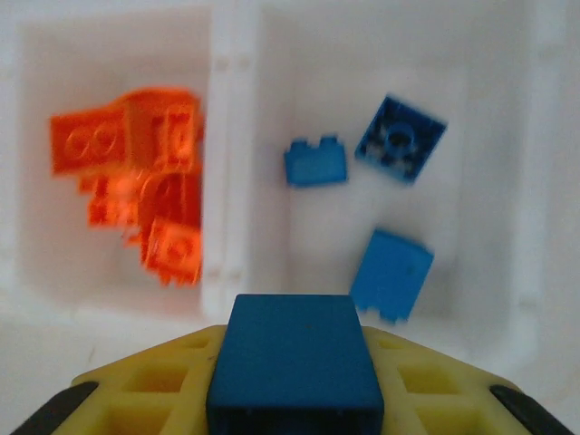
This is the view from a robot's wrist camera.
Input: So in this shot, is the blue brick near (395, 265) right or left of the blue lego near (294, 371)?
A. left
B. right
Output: B
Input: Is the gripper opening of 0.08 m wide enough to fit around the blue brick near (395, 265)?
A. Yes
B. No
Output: A
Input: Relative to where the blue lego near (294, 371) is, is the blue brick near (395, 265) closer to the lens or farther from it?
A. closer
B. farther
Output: B
